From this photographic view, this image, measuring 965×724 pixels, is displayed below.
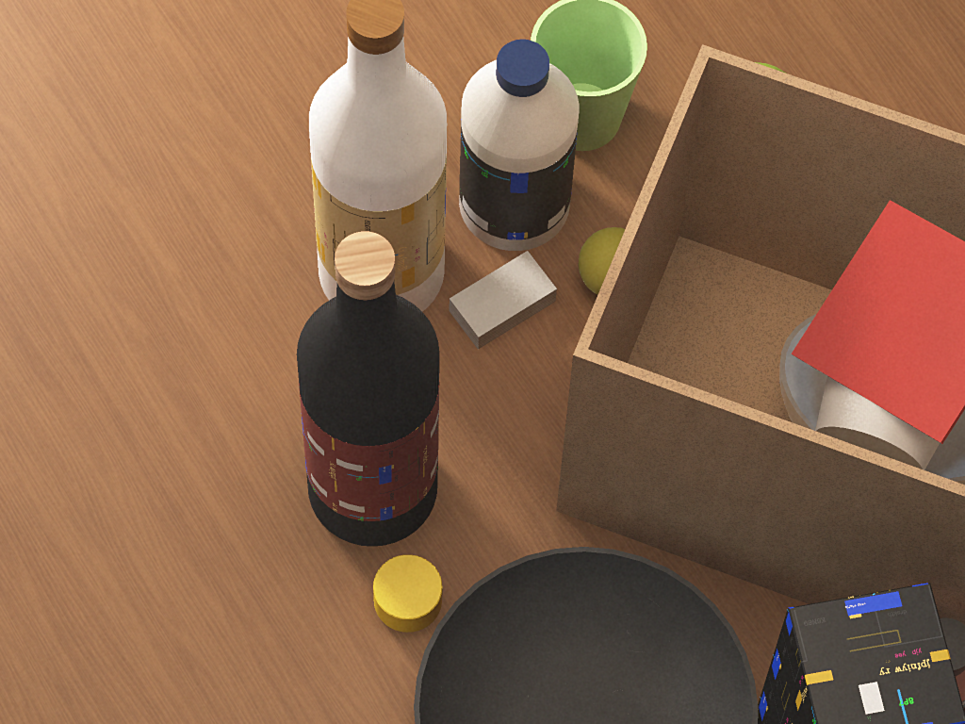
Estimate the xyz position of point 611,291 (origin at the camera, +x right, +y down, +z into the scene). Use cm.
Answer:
(6.8, -3.7, 166.3)

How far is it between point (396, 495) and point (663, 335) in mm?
217

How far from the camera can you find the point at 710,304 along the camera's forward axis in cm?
190.2

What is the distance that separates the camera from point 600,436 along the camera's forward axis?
5.671ft

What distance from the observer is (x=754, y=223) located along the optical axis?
6.138ft

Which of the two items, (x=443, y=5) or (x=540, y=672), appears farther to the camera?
(x=443, y=5)

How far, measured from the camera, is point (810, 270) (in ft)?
6.217

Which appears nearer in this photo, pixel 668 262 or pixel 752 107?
pixel 752 107

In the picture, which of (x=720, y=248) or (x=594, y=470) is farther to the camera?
(x=720, y=248)

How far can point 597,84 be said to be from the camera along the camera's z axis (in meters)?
1.959

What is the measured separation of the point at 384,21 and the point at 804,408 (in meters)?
0.367

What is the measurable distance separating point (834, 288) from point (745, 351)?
0.562 feet

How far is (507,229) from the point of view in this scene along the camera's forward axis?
1892 mm

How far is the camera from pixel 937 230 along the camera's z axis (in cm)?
171.1

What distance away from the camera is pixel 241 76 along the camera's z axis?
1964mm

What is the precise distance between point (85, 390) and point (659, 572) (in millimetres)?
361

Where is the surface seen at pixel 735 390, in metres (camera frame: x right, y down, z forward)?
(0.150, 0.017, 1.879)

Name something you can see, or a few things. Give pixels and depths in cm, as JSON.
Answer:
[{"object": "tile", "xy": [898, 323], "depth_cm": 170.6}, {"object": "bottle", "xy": [381, 155], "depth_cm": 171.4}]
